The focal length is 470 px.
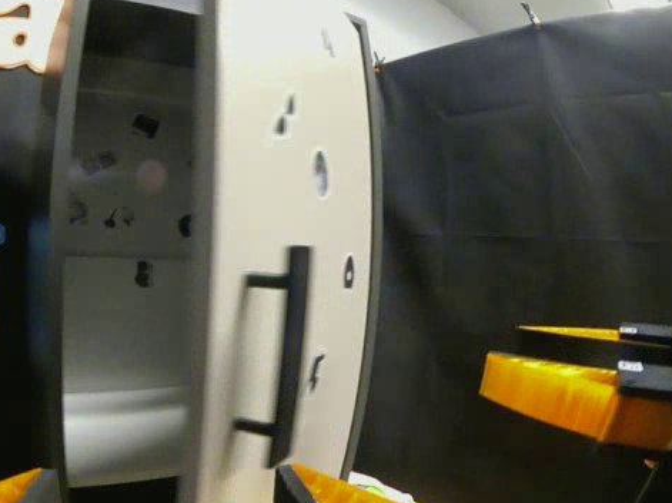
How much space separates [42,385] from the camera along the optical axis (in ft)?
1.10

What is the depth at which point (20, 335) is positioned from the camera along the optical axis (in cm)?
61.0

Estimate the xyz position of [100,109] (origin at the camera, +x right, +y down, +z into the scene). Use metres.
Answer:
(-0.354, -0.264, 0.618)

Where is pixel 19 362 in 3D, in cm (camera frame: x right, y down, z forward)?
(-51.3, 22.1, 60.5)

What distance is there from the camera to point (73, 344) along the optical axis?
0.59 m

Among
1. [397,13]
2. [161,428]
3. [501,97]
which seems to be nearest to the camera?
[161,428]

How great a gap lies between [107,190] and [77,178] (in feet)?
0.17

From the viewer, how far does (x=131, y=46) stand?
1.809 ft

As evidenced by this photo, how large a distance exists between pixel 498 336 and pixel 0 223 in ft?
3.84

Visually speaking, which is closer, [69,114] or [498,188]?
[69,114]

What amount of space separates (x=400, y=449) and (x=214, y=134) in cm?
136.3

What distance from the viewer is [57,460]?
0.32m

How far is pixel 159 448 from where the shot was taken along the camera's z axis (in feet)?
1.51

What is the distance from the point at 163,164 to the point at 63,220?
37.3cm

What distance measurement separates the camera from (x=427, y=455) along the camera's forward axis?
124.3cm

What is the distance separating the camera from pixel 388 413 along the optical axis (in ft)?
4.36

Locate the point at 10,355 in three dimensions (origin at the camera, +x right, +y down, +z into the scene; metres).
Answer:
(-0.523, 0.205, 0.595)

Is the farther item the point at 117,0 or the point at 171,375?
the point at 171,375

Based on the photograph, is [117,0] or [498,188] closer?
[117,0]

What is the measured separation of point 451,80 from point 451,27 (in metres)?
1.10

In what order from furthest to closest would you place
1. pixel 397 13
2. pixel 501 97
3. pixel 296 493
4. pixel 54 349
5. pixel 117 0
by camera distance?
1. pixel 397 13
2. pixel 501 97
3. pixel 117 0
4. pixel 54 349
5. pixel 296 493

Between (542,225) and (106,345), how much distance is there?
105.4cm

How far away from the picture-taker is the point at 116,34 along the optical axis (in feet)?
1.64
